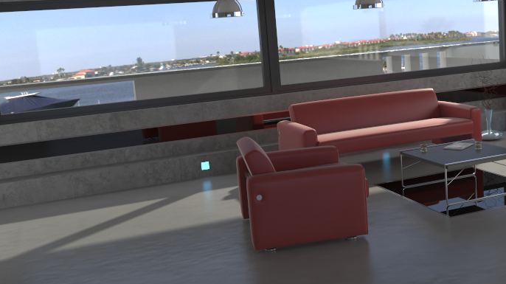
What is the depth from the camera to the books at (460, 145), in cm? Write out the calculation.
Edges: (444, 146), (472, 146)
Physical span across the line of sight ≈ 32.2 cm
Span in the image = 472 − 444 = 28 px
Focal length ≈ 650 px
Distance = focal length × physical span ÷ span in the image = 650 × 32.2 ÷ 28 = 747.5 cm
